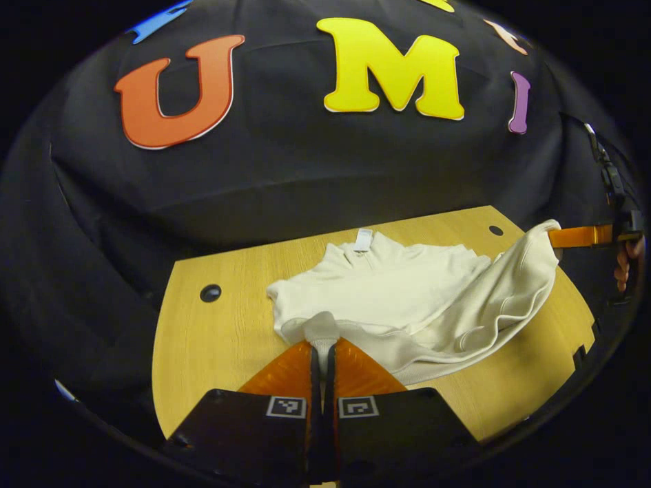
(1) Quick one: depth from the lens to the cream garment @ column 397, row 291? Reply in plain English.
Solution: About 42.4cm from the camera.
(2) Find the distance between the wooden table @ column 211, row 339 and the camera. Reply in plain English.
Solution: 35.0cm.
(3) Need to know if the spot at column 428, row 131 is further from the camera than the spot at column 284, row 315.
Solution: yep
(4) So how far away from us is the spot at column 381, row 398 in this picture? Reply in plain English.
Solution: The camera is 6.5cm from the spot at column 381, row 398.
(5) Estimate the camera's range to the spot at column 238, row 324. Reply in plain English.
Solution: Estimated at 38.3cm.
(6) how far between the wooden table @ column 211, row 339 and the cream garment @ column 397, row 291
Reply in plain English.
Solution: 39.0cm
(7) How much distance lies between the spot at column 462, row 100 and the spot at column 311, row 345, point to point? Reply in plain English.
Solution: Around 64.2cm, point to point.
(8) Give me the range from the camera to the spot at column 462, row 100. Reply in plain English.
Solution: It's roughly 35.5cm from the lens.
